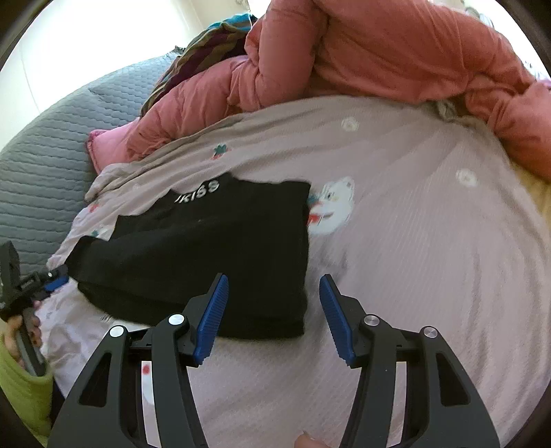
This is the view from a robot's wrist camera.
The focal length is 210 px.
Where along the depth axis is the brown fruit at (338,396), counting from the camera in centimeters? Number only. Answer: Can't see any brown fruit.
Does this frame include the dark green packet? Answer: No.
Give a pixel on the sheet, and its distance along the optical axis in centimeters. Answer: (430,241), 16.4 cm
